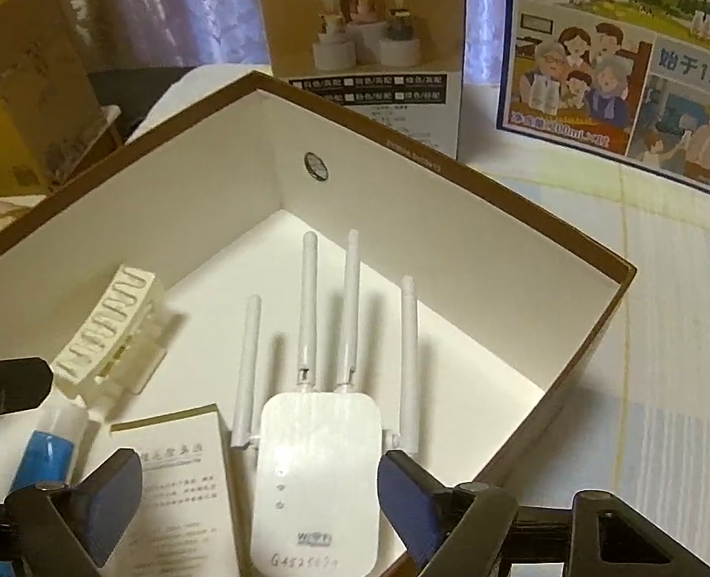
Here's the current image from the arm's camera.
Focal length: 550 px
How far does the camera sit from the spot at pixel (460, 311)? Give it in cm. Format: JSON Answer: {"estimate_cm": 32.1}
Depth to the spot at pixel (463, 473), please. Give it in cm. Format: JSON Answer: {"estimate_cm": 27.6}
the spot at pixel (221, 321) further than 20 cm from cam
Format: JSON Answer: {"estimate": true}
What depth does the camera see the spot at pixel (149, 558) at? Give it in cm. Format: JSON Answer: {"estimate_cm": 21.5}
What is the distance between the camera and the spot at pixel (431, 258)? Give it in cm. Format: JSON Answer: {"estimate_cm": 31.1}
